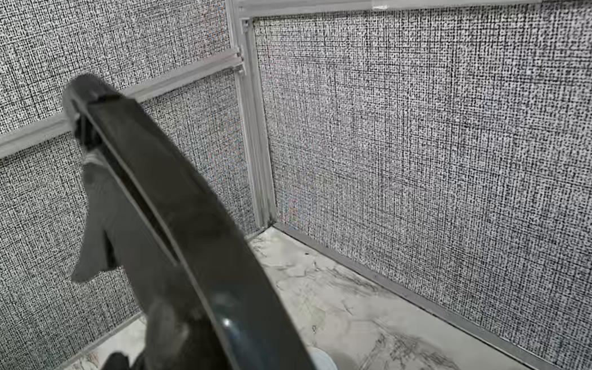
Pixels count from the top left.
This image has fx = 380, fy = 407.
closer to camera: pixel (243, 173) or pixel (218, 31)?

pixel (218, 31)

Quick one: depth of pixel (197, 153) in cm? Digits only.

79.5

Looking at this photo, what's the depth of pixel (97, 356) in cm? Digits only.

64.3

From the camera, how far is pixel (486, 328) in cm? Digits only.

70.2

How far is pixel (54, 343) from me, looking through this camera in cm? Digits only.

65.4

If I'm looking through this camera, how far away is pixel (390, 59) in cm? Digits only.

62.6

